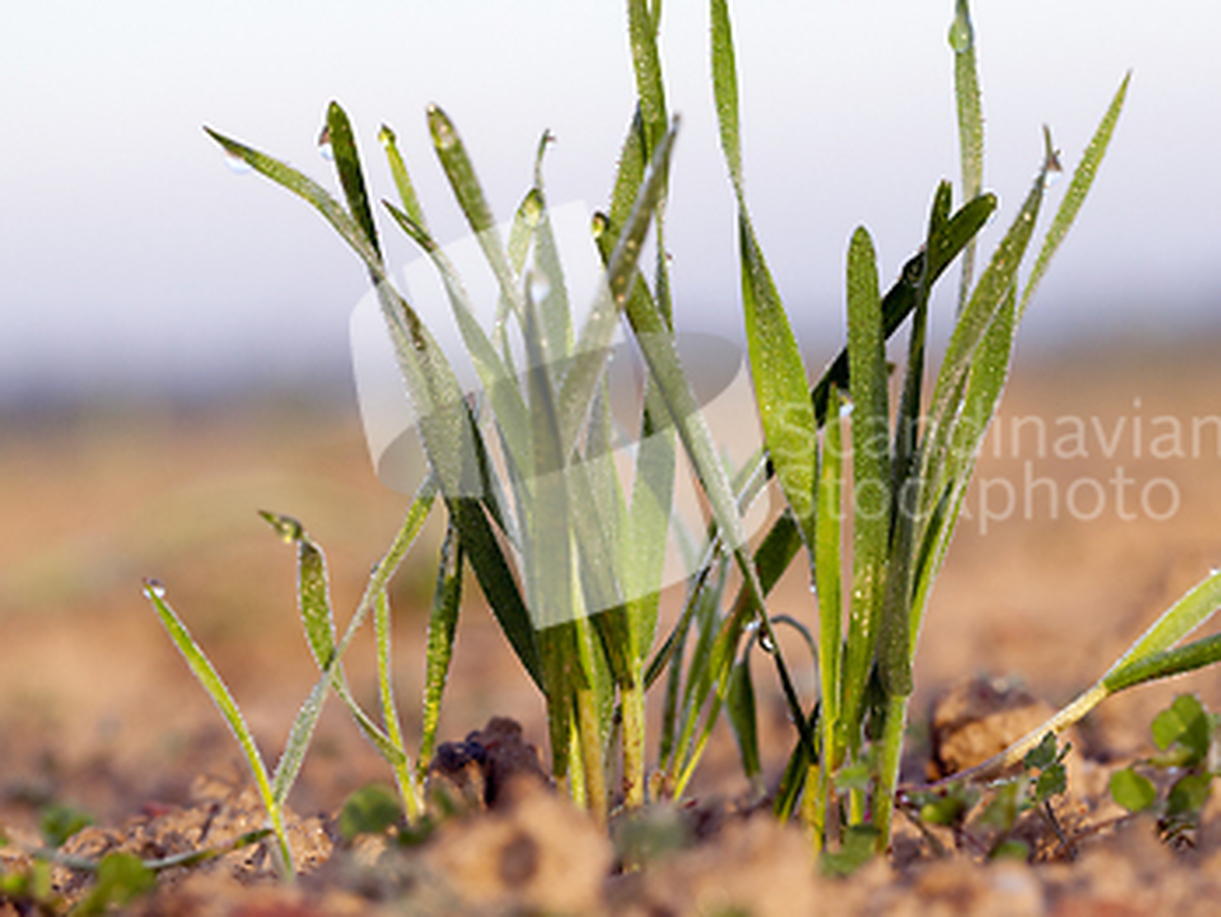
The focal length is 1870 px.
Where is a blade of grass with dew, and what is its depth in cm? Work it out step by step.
Location: (904, 547)
Edge pixels: (883, 834), (939, 190)
Apparent size = sqrt((939 - 883)**2 + (834 - 190)**2) = 646 px
Actual size ~ 8.3 cm
Depth = focal length * actual size / apparent size = 1870 * 8.3 / 646 = 24.0 cm
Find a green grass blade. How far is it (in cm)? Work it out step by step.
Location: (701, 456)
Edge pixels: (610, 232), (802, 722)
Apparent size = sqrt((802 - 610)**2 + (722 - 232)**2) = 526 px
Actual size ~ 6.7 cm
Depth = focal length * actual size / apparent size = 1870 * 6.7 / 526 = 23.8 cm
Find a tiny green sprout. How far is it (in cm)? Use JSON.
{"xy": [1194, 768], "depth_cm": 24.6}
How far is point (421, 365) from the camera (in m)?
0.242
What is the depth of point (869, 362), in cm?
24.5
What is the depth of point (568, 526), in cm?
23.5
